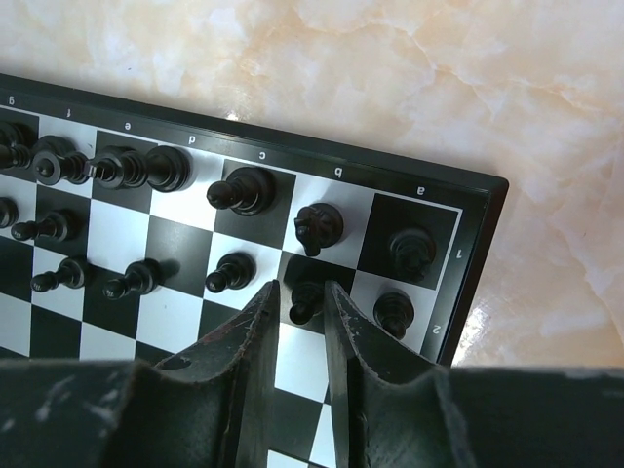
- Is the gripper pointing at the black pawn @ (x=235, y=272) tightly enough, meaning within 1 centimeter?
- No
